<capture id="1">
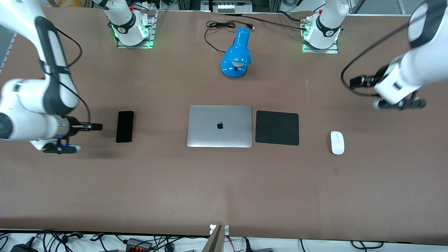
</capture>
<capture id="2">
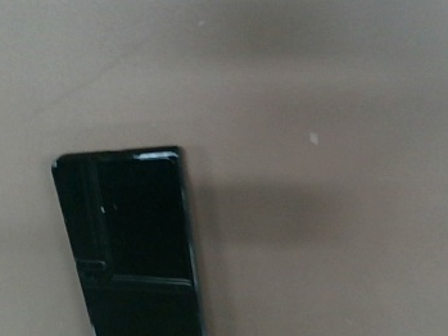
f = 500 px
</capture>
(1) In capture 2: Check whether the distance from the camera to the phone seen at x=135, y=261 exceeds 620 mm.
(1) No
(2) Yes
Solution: (1)
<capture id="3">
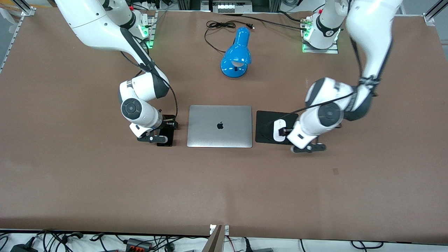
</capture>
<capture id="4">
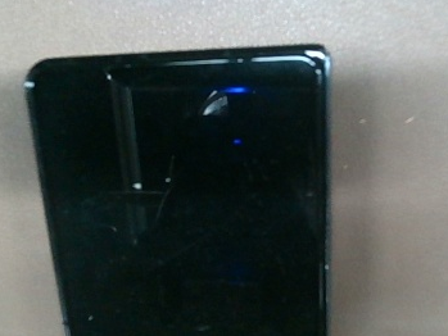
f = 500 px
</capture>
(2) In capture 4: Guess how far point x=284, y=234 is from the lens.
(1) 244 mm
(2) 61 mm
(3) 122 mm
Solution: (3)
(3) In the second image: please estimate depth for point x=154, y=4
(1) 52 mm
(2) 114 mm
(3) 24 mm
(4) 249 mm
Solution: (4)
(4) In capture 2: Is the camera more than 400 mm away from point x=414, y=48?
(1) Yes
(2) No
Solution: (2)
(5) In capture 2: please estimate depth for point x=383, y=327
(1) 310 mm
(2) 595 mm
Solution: (1)
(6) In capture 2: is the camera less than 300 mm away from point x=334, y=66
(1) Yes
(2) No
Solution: (1)
